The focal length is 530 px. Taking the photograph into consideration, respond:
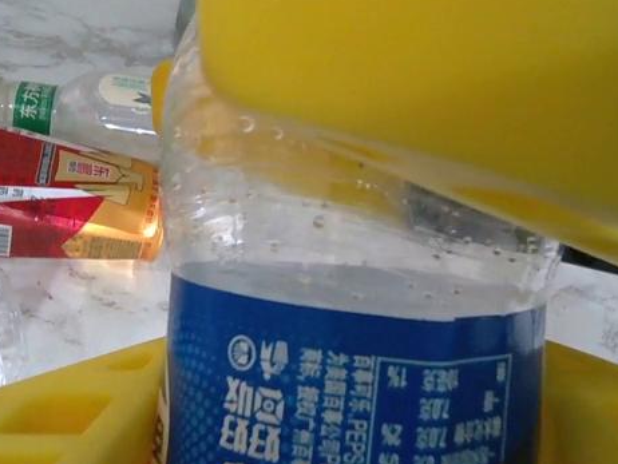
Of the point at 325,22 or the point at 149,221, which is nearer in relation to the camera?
the point at 325,22

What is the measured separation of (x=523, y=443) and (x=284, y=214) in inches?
1.60

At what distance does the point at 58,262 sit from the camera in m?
0.293

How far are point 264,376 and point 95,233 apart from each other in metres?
0.235

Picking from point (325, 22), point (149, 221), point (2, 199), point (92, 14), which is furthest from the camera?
point (92, 14)

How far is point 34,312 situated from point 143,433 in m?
0.228

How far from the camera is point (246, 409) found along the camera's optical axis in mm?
58

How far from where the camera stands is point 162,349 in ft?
0.289

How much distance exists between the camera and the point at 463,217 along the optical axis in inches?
2.33

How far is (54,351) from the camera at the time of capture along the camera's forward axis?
0.869ft

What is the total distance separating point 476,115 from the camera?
34 millimetres

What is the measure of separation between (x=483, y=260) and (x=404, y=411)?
0.063 feet

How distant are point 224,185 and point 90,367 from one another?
3.9cm

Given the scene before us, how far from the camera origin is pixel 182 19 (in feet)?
1.497

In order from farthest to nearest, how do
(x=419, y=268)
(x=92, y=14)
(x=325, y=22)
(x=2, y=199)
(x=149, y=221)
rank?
(x=92, y=14)
(x=149, y=221)
(x=2, y=199)
(x=419, y=268)
(x=325, y=22)

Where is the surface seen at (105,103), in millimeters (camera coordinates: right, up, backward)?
(-115, 73, -300)

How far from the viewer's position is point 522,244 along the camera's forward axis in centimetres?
6.1

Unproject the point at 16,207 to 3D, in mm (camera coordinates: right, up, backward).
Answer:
(-134, 11, -249)

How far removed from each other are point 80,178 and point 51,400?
8.11 inches

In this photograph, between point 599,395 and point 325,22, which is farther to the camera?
point 599,395

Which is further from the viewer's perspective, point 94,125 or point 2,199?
point 94,125

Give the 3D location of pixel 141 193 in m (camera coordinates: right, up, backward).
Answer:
(-0.086, 0.020, -0.274)

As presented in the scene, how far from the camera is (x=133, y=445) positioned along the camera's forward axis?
72 millimetres
